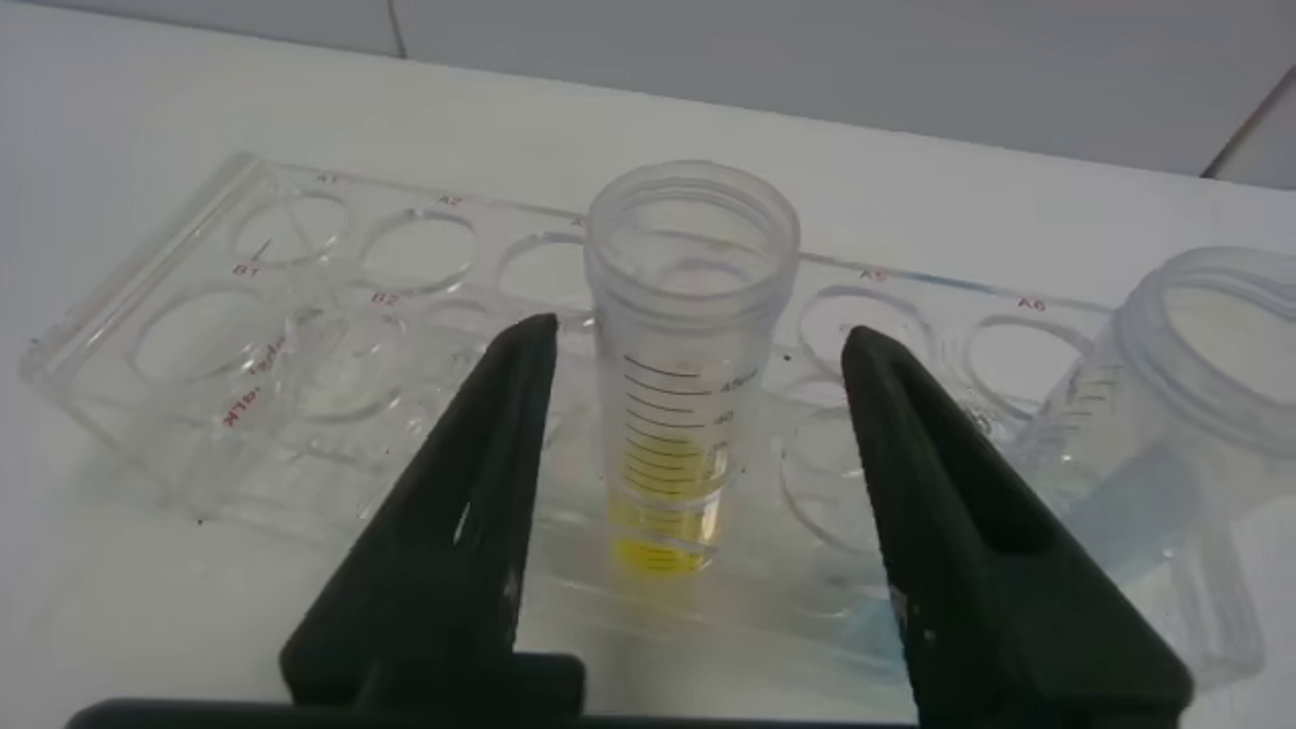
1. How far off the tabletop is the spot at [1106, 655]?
about 10.9cm
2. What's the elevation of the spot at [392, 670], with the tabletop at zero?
about 10.9cm
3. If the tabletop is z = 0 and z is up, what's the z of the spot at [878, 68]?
about 2.9cm
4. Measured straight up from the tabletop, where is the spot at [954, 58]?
about 3.8cm
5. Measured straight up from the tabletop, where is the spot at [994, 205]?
about 0.0cm
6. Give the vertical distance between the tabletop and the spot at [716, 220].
about 11.4cm
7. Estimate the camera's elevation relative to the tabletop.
about 18.1cm
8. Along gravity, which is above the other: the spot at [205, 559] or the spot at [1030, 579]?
the spot at [1030, 579]
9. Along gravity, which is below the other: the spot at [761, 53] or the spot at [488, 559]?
the spot at [761, 53]
